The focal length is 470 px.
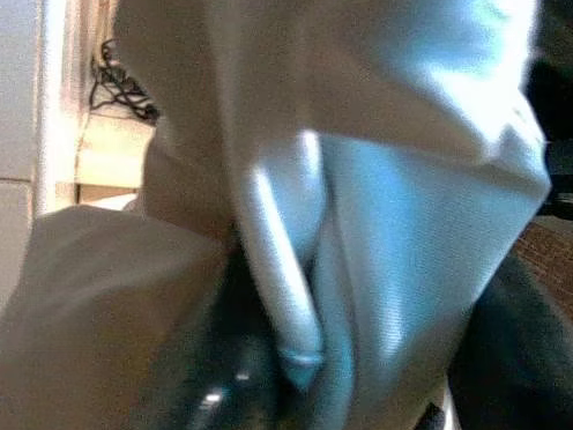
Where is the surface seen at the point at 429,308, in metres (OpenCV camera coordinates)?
(0.019, 0.013, 0.064)

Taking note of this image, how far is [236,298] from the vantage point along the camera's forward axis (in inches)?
2.43

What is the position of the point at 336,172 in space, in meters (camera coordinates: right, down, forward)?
(0.006, -0.005, 0.059)

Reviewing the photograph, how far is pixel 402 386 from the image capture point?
0.068 metres

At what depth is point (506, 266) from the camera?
6.6 cm

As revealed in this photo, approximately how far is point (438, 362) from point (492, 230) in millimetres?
21

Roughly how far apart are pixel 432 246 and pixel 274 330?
0.077ft

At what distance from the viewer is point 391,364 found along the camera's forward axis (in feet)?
0.215

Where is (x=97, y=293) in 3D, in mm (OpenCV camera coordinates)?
(-37, 15, 97)

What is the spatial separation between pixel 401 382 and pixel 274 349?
1.9 centimetres

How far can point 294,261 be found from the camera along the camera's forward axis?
0.200 feet

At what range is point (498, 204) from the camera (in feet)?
0.200

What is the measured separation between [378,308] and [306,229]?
1.4 centimetres

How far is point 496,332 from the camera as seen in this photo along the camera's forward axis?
60mm

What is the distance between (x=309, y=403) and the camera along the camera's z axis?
2.69 inches

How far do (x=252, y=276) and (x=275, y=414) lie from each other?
20 millimetres

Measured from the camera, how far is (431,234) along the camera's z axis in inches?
2.41

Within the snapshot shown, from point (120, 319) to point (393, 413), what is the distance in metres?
0.054
